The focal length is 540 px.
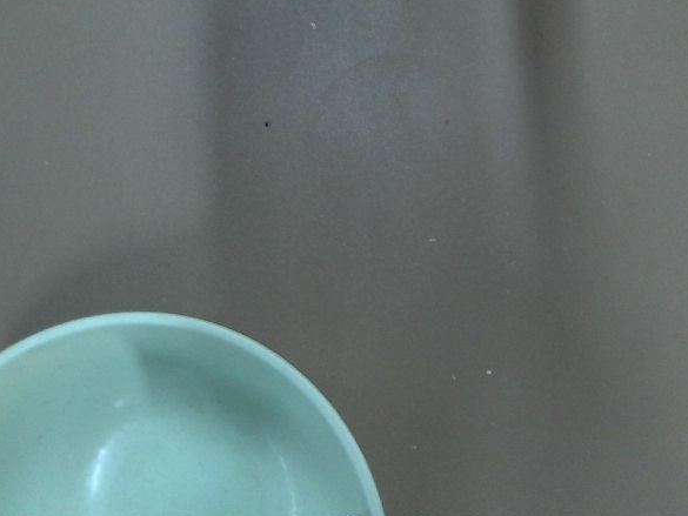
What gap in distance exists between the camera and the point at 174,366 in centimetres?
18.0

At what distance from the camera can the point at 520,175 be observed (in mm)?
209

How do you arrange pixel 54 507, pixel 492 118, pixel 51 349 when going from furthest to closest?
pixel 492 118, pixel 54 507, pixel 51 349

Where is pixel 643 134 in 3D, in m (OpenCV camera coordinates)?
(0.116, -0.048, 0.211)

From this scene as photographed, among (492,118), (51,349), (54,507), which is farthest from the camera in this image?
(492,118)

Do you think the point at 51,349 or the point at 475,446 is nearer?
the point at 51,349

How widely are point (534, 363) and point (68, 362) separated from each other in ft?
0.517

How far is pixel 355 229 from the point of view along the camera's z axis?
206mm

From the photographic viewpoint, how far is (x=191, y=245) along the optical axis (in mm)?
205

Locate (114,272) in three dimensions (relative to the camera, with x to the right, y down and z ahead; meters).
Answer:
(-0.086, 0.005, 0.204)

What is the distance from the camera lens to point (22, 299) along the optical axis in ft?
0.663

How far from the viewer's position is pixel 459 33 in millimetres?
215

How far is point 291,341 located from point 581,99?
146 mm

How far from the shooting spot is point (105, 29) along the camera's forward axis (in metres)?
0.213

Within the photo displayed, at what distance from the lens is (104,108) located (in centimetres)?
21.0

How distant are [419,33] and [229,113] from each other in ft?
0.266

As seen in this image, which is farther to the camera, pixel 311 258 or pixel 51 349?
pixel 311 258

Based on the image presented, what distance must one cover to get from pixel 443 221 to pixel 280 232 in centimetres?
6.2

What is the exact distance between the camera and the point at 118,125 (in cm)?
21.0

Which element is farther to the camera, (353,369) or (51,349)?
(353,369)

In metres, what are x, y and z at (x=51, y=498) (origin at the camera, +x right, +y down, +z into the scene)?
(-0.099, 0.081, 0.182)

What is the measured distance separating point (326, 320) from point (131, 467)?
8.5 cm

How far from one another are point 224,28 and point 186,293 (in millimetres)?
105
